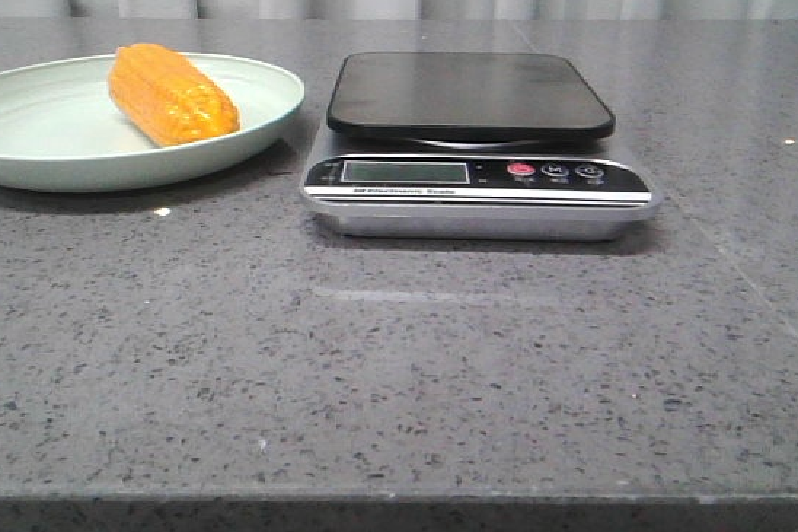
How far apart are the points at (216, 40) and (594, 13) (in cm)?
43.1
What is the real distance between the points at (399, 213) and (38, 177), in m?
0.157
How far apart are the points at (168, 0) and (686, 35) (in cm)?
58.8
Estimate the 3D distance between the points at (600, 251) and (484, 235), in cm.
4.7
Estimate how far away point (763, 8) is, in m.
0.756
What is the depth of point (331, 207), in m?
0.283
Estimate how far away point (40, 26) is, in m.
0.769
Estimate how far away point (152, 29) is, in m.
0.767
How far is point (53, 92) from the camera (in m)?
0.456
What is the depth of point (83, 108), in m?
0.458
